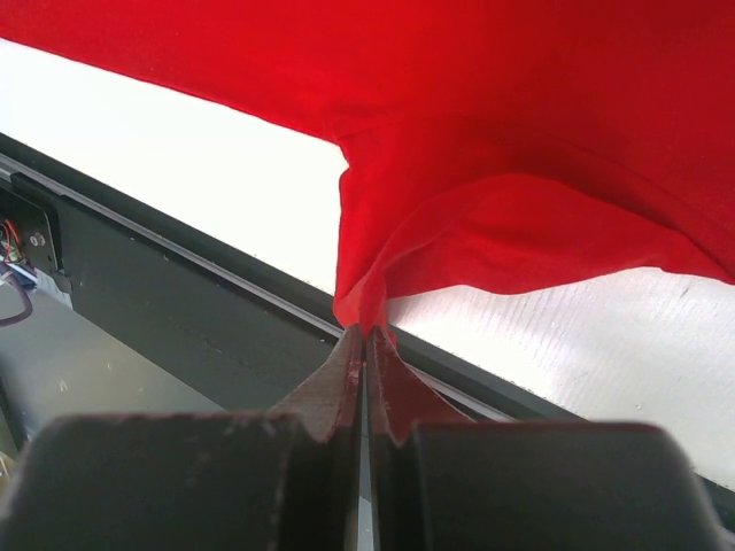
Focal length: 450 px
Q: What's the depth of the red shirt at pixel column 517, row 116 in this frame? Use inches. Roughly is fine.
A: roughly 8 in
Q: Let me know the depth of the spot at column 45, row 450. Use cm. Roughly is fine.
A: roughly 3 cm
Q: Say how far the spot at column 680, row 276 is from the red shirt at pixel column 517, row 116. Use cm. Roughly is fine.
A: roughly 10 cm
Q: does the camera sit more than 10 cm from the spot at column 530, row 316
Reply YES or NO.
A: YES
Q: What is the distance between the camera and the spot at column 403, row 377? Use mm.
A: roughly 98 mm
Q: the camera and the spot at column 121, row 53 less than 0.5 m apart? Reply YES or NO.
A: YES
